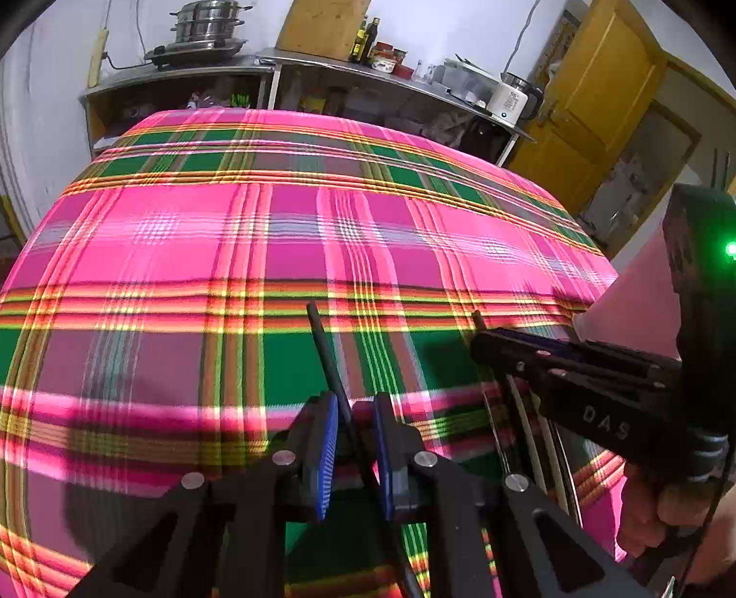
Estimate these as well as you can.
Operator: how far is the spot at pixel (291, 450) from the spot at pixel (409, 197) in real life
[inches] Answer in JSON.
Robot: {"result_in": 9.3}
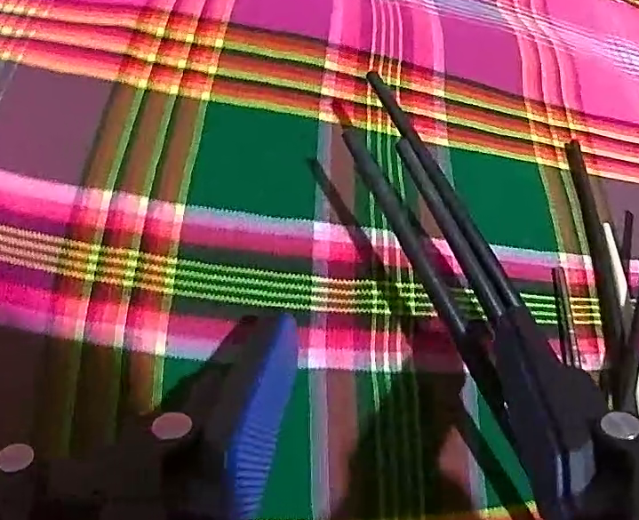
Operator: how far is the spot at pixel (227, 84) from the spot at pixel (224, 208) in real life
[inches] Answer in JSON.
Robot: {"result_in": 1.7}
